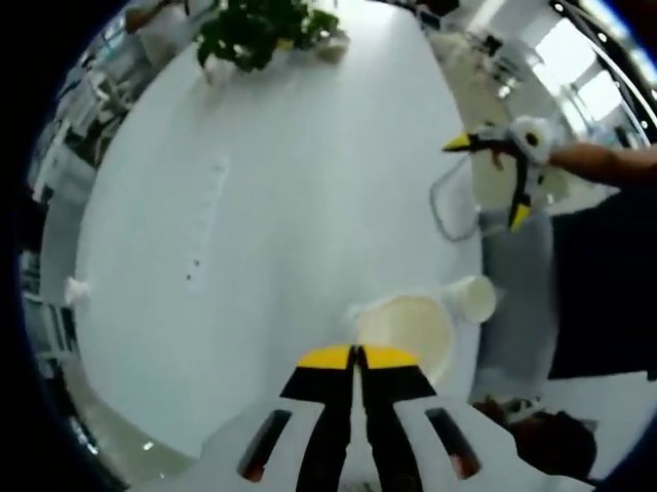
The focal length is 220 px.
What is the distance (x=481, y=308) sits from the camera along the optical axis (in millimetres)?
296

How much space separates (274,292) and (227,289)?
0.299ft

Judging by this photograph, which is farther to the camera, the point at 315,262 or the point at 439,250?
the point at 439,250

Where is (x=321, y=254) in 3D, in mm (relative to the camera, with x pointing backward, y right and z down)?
(-383, -52, 6)

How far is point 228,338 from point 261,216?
23.4cm

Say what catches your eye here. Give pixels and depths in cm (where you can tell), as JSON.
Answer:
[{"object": "potted plant", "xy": [263, 31]}, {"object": "white table", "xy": [267, 205], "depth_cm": 38.2}]

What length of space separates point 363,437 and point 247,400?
0.799ft

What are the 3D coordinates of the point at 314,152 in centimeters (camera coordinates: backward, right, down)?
(-41.7, -7.6, -20.6)

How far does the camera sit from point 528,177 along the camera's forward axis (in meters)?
0.273

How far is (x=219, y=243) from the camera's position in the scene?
35.5 cm

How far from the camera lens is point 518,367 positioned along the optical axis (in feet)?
1.029

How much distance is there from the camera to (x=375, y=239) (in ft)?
1.323

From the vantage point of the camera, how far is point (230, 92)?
0.419 metres

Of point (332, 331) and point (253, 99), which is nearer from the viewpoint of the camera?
point (332, 331)

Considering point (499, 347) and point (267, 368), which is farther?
point (499, 347)

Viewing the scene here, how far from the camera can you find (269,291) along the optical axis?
1.171 ft

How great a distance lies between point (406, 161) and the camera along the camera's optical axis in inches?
17.61

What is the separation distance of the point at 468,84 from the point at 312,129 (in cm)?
268.2
